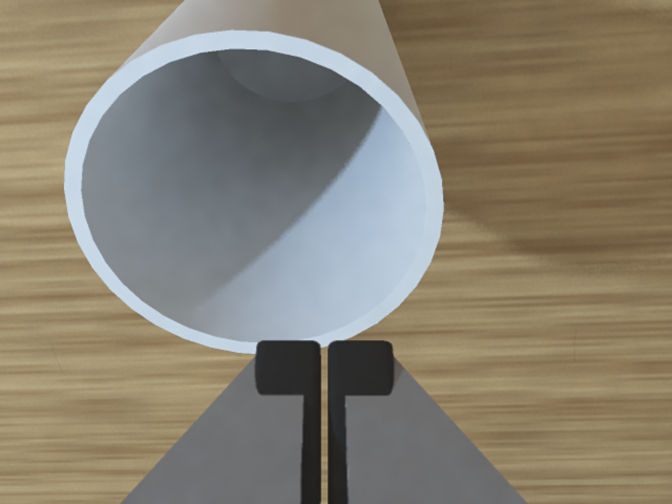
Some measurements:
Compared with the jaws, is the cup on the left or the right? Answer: left
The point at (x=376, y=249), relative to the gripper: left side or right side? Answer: right
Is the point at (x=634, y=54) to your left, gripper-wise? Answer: no
